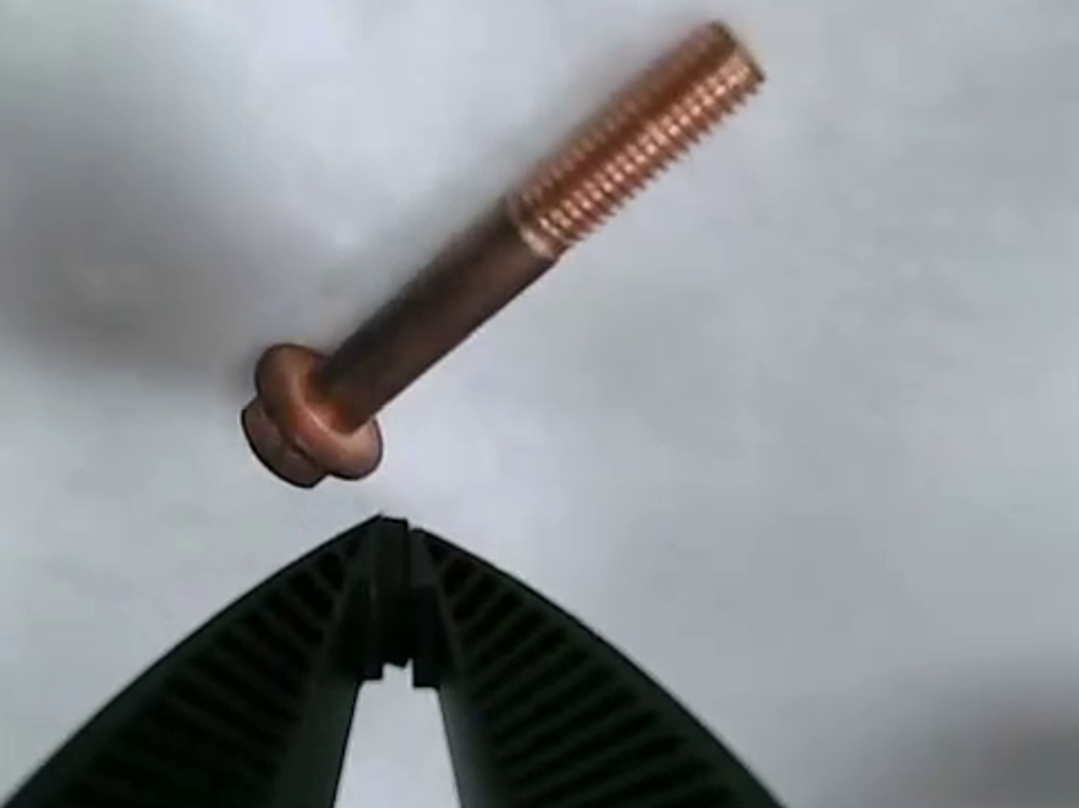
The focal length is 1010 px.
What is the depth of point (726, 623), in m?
0.168
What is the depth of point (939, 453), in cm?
14.3
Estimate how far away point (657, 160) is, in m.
0.117
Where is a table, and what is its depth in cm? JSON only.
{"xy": [909, 609], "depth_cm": 16.3}
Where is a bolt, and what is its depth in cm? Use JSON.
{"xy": [493, 260], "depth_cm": 12.5}
